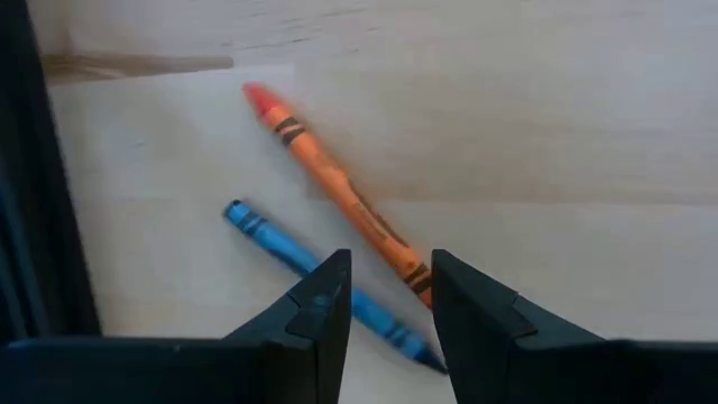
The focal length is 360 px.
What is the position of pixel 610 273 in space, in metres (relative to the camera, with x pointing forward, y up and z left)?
(0.106, -0.020, -0.073)

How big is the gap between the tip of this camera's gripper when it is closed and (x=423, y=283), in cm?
1.3

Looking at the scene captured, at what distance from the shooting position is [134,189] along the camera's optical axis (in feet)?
0.462

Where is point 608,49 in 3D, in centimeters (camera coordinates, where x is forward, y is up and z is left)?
(9.3, 4.0, -6.4)

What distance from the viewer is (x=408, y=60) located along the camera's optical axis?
0.345 ft

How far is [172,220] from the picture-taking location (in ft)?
0.459

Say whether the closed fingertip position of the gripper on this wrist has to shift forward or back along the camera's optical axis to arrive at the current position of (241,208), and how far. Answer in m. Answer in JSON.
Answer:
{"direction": "forward", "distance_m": 0.019}

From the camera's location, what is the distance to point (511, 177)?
10.6cm

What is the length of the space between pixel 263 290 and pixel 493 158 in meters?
0.094

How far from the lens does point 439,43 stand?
0.335ft

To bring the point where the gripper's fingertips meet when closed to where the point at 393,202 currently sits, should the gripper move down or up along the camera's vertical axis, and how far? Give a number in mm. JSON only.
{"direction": "up", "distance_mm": 20}

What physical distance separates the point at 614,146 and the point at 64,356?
120 mm

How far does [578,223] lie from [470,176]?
0.110ft

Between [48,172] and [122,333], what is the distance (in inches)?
2.97

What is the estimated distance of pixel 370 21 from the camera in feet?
0.345

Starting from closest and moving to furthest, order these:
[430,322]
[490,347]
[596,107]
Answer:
[490,347] → [596,107] → [430,322]

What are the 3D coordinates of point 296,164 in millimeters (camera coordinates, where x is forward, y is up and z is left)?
(122, 14, 22)

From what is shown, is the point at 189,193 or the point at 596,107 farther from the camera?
the point at 189,193

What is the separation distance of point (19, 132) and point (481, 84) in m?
0.167

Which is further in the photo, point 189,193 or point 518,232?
point 189,193

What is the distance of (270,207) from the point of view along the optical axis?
128 mm

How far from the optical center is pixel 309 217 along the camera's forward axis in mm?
125

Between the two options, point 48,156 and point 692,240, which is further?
point 48,156

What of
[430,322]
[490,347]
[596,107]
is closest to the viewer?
[490,347]

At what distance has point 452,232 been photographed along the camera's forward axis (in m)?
0.114

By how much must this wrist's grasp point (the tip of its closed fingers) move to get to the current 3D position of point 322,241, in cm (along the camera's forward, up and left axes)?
(1.7, 0.6, 2.4)
